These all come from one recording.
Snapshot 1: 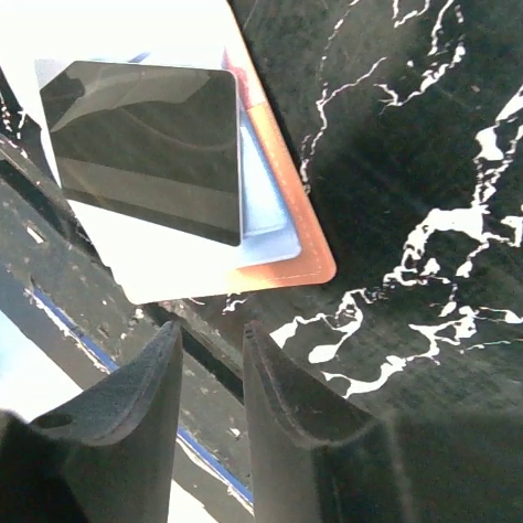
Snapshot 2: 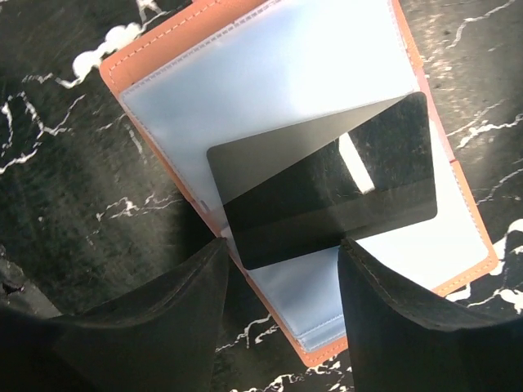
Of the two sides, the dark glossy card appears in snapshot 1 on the left.
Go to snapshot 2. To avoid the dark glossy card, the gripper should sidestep left.
